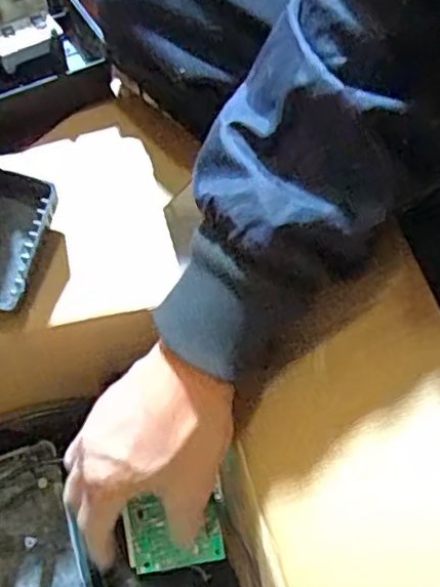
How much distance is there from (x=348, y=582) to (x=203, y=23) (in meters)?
0.347

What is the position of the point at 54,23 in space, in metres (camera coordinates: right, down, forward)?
(-0.137, -0.223, 0.555)

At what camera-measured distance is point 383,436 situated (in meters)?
0.380

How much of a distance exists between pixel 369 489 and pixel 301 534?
48 millimetres

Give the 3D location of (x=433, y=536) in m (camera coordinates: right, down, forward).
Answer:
(0.106, 0.121, 0.355)

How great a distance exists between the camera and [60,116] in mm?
551

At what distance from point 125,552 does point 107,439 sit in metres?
0.139

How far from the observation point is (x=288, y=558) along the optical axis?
392mm

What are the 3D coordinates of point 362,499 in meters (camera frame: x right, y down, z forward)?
(0.075, 0.109, 0.375)

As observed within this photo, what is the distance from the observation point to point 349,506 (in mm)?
378

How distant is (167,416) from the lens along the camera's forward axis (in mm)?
382

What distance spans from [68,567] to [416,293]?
0.323m

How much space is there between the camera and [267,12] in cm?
44.5

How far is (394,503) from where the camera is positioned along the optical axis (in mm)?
368

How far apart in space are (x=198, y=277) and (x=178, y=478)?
0.116 m

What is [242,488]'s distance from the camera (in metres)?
0.425

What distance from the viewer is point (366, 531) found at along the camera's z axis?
37.1 centimetres
